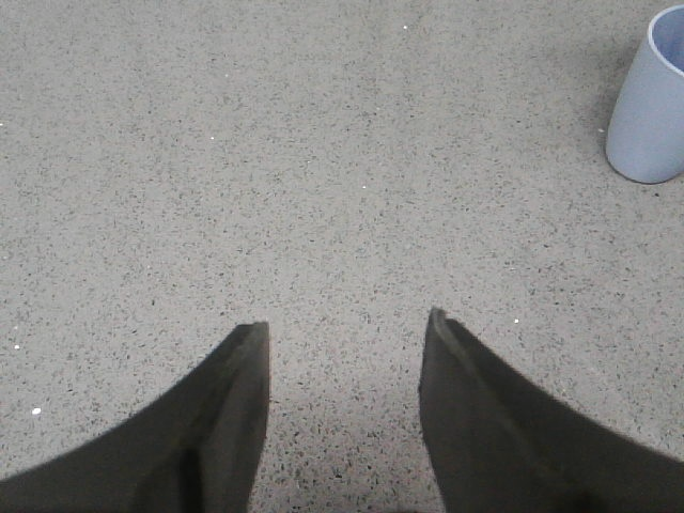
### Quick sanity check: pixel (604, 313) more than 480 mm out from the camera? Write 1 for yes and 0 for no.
0

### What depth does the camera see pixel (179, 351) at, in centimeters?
34 cm.

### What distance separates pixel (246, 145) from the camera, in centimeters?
43 cm.

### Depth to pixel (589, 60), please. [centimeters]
46 cm.

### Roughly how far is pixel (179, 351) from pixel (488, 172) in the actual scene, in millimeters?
258 mm.

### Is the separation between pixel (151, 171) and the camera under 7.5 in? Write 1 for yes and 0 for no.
0

